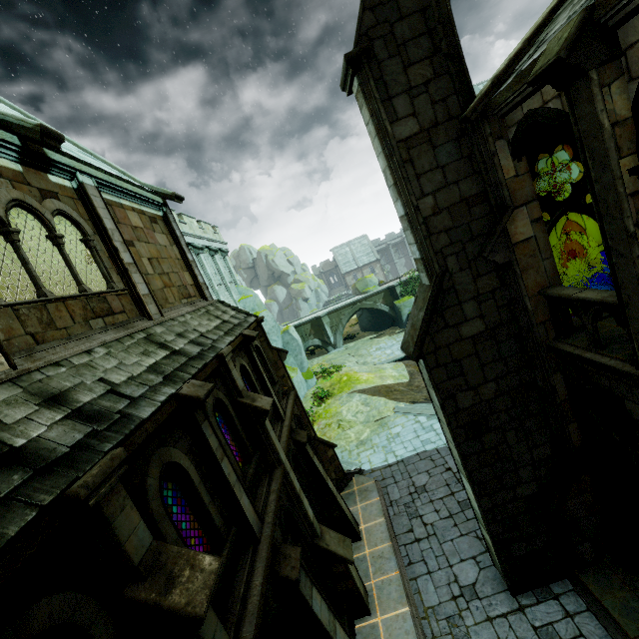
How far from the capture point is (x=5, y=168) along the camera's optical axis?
19.0 feet

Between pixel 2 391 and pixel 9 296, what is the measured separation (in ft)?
40.5

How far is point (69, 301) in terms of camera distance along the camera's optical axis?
5988 mm

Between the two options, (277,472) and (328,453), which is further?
(328,453)

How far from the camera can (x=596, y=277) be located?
18.7 meters

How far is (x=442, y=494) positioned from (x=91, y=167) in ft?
52.9

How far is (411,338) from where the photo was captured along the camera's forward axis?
7.92 meters

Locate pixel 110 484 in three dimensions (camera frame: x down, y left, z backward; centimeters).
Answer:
(185, 234, -357)

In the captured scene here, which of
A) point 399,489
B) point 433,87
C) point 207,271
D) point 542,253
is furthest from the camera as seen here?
point 207,271

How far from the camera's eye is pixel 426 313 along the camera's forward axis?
7.42 meters

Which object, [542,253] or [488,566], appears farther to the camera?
[488,566]

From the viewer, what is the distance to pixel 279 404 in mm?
11680

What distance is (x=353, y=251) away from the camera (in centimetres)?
7069

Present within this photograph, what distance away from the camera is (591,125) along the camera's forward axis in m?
4.55

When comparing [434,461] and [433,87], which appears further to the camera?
[434,461]

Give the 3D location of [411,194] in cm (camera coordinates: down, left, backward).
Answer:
(-273, -201, -697)

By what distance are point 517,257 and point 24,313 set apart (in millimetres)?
9404

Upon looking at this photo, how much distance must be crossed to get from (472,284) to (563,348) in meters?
2.33

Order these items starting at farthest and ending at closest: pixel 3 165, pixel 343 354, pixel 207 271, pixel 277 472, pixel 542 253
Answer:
pixel 343 354 > pixel 207 271 > pixel 277 472 > pixel 542 253 > pixel 3 165

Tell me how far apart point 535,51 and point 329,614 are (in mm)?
12067

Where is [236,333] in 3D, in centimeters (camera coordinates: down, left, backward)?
(46, 267, -1024)

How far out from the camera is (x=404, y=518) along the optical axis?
12656 mm

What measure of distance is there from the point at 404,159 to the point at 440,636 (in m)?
12.3
